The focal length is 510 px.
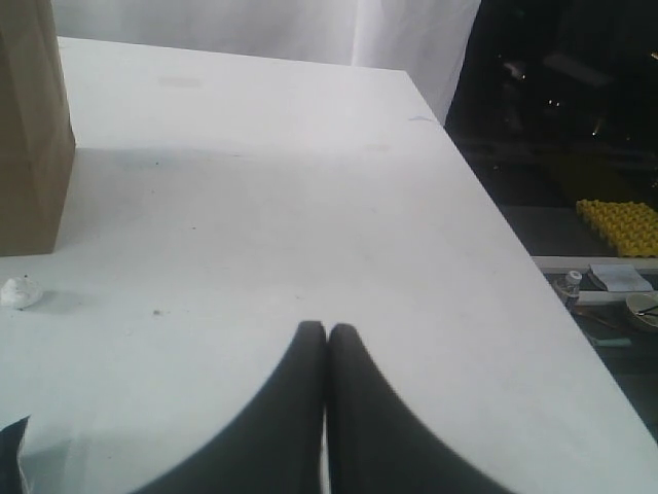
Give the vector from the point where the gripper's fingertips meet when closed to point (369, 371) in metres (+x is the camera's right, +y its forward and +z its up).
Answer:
(0.008, -0.027, 0.006)

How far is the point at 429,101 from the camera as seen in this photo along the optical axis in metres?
0.88

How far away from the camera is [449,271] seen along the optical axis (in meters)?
0.38

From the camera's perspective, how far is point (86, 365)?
0.28 m

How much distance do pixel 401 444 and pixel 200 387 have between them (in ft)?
0.75

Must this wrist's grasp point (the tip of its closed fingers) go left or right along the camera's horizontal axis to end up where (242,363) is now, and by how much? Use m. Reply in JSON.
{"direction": "left", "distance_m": 0.049}

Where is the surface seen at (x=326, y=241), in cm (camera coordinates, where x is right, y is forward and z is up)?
(-0.1, 39.2, -1.1)

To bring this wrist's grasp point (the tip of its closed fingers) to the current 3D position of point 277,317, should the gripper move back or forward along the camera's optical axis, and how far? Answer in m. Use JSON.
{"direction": "forward", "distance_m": 0.204}

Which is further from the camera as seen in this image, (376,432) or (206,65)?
(206,65)

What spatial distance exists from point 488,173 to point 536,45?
1.03 m

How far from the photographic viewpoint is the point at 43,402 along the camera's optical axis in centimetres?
25.9

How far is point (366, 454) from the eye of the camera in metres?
0.07

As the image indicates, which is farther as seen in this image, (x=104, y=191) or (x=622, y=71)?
(x=622, y=71)

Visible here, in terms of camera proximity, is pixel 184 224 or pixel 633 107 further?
pixel 633 107

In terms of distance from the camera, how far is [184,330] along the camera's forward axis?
1.005ft

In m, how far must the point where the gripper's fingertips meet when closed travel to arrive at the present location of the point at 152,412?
0.18

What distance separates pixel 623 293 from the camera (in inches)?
52.80

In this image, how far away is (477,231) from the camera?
43.0cm

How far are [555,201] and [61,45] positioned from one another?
70.13 inches

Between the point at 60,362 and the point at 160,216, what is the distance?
0.14 metres

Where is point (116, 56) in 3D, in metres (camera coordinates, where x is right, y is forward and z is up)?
(-0.258, 0.626, 0.209)

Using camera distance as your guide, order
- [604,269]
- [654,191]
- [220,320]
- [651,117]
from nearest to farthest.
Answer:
[220,320] < [604,269] < [654,191] < [651,117]

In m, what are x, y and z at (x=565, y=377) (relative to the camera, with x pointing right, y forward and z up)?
(0.147, 0.316, -0.093)

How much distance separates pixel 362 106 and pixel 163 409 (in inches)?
17.19

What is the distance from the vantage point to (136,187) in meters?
0.41

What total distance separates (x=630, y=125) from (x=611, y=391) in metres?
2.77

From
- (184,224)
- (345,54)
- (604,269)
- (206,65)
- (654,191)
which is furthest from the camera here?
(654,191)
